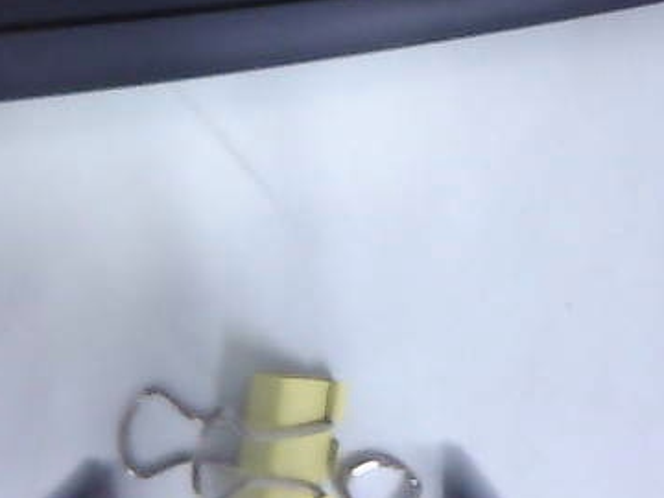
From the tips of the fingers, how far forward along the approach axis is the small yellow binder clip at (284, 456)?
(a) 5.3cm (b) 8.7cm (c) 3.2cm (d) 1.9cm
c
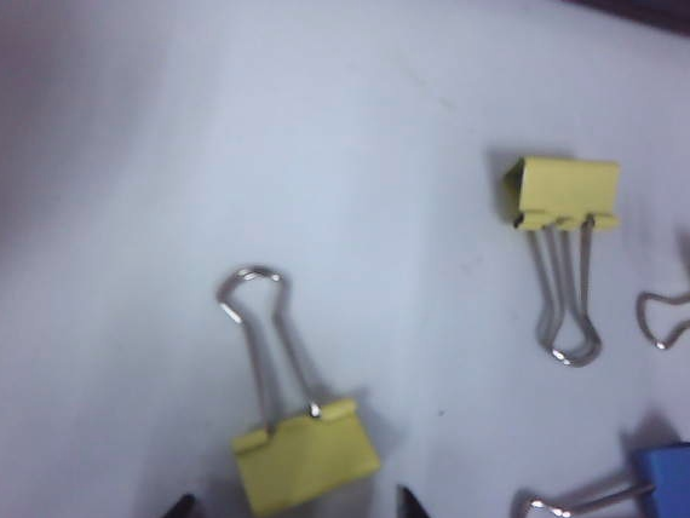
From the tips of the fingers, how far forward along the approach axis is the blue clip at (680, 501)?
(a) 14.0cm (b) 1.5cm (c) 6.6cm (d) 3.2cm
b
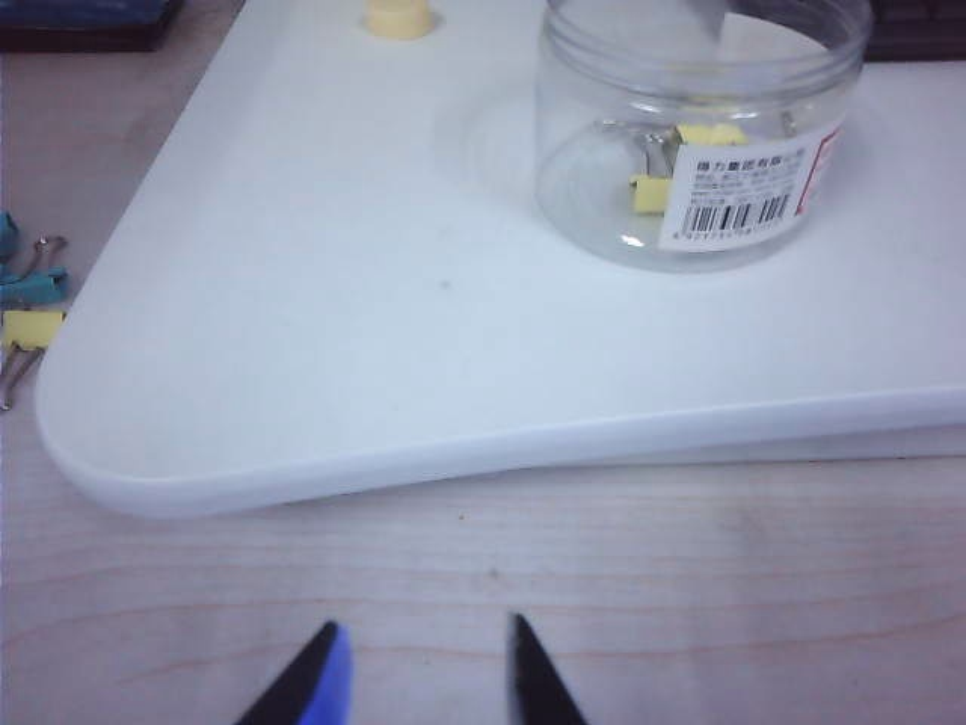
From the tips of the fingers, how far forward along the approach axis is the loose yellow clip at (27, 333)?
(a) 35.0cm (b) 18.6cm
b
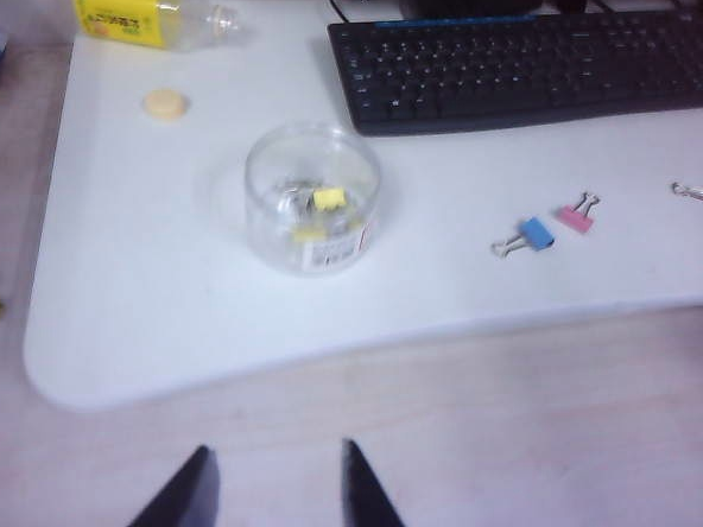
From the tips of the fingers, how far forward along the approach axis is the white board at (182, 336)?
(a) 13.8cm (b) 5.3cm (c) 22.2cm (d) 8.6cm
c
